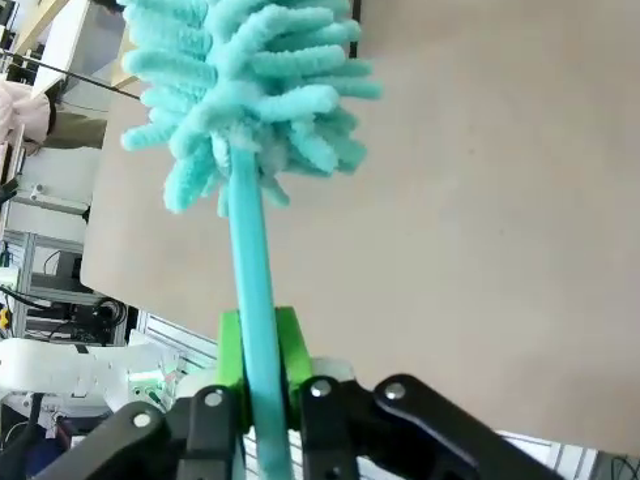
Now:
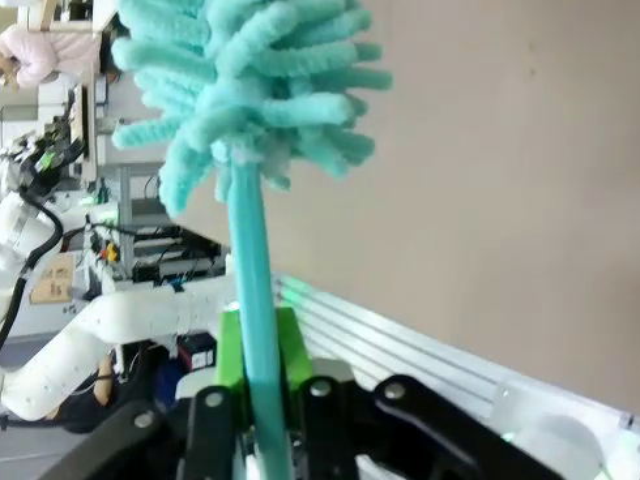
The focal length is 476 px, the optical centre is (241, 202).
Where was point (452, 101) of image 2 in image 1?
[396, 179]
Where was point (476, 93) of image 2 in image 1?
[419, 172]
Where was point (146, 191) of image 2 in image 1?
[46, 266]
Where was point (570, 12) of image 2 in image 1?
[513, 102]
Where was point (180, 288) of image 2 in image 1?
[84, 350]
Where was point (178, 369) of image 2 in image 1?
[55, 449]
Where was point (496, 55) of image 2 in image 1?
[443, 139]
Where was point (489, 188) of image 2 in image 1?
[424, 255]
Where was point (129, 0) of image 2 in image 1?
moved
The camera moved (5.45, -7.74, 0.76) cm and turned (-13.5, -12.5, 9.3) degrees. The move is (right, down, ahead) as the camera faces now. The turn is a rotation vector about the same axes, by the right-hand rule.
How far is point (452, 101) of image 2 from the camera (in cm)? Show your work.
Match in image 1: (396, 179)
Lens distortion: too large to triangulate
Estimated depth ≈ 45.0 cm
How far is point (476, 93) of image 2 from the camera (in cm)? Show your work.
Match in image 1: (419, 172)
Lens distortion: too large to triangulate
Estimated depth ≈ 41.8 cm
